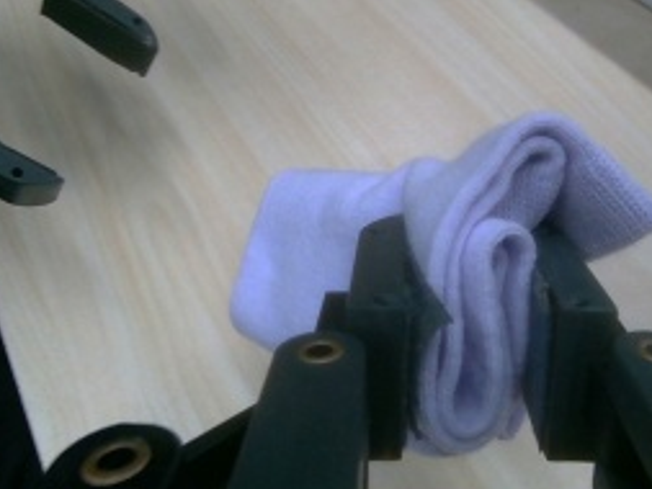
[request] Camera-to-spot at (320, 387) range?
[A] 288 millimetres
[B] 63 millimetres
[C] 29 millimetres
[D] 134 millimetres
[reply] [B]
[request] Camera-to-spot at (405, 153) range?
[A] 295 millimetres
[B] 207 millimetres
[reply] [B]
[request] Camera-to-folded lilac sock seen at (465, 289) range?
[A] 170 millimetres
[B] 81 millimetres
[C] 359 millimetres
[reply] [B]
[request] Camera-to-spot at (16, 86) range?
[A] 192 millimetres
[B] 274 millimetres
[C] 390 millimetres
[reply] [B]
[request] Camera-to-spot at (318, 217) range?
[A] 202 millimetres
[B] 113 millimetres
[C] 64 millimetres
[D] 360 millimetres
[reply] [B]
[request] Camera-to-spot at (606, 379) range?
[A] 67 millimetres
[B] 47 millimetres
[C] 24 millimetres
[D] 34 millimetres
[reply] [A]
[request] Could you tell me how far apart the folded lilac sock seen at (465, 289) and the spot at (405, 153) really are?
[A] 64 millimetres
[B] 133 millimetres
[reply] [B]
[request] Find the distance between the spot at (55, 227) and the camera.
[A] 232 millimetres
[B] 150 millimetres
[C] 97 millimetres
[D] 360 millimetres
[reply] [A]
